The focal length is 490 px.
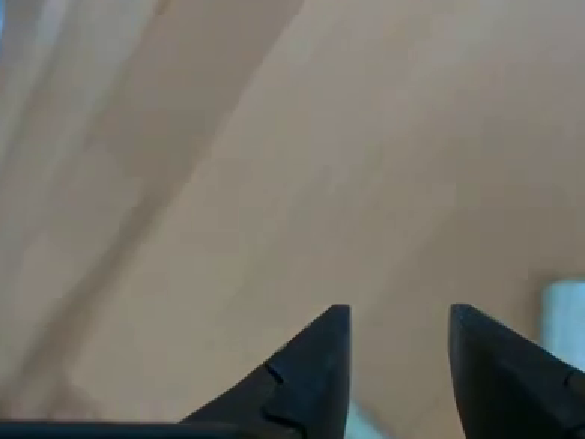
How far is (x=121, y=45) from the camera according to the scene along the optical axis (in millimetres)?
203

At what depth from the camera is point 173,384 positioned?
211 mm

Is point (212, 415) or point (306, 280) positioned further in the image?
point (306, 280)

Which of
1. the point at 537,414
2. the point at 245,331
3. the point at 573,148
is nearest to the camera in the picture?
the point at 537,414

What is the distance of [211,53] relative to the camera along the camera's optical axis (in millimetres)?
196

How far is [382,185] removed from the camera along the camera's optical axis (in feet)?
0.62

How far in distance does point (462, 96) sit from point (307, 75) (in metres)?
0.06

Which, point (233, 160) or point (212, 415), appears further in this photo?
point (233, 160)

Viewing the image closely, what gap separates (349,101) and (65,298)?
0.479 ft

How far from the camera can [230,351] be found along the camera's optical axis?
8.06 inches

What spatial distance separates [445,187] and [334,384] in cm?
12.5

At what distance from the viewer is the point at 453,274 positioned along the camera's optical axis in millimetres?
185

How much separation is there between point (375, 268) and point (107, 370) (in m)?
0.12

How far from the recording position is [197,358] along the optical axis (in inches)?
8.18

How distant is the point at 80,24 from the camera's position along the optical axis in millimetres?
205

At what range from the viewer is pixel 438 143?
18.2cm

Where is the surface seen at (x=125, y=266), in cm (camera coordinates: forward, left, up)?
(21.1, 6.9, -2.0)

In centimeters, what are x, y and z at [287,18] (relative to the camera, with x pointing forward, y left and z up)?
(19.0, 0.1, 7.6)

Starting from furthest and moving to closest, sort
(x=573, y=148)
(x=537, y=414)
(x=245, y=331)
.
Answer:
(x=245, y=331) → (x=573, y=148) → (x=537, y=414)

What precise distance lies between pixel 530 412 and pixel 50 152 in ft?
0.68

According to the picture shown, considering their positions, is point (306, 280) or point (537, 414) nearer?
point (537, 414)

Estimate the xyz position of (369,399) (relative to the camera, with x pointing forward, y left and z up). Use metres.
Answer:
(0.195, -0.032, -0.074)

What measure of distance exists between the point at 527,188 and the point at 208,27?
0.14m
